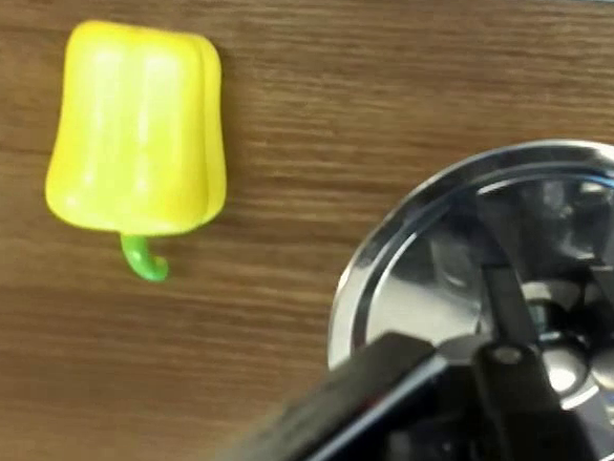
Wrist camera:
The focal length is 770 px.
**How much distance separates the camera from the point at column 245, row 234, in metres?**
0.276m from the camera.

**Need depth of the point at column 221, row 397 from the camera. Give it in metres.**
Somewhere near 0.294m.

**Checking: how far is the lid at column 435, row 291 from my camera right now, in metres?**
Roughly 0.193m from the viewpoint.

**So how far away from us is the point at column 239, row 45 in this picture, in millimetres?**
Approximately 259mm.

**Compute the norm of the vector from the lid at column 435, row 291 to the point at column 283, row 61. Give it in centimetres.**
Around 10.4cm.

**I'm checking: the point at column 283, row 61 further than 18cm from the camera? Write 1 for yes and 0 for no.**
1

